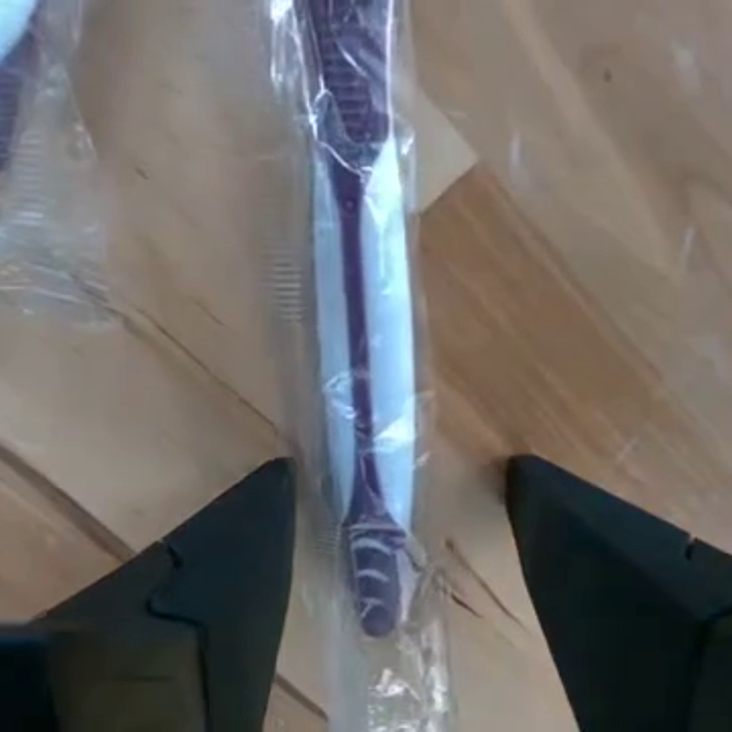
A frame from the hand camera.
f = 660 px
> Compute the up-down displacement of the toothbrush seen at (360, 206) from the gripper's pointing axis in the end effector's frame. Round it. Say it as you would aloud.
up by five centimetres
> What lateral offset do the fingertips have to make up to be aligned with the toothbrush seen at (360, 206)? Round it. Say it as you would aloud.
left by one centimetre
